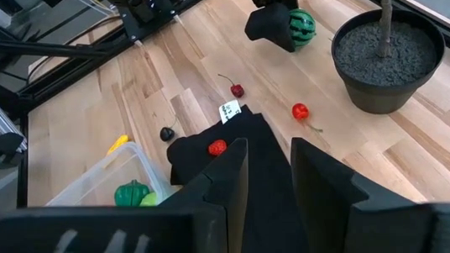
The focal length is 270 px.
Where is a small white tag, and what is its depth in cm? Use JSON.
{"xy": [229, 109], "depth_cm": 45.9}
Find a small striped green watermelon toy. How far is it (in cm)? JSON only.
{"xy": [302, 21], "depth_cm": 44.3}
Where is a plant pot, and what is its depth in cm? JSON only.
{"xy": [379, 100], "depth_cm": 33.6}
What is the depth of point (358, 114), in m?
0.389
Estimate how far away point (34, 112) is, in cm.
62.9
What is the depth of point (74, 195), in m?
0.374
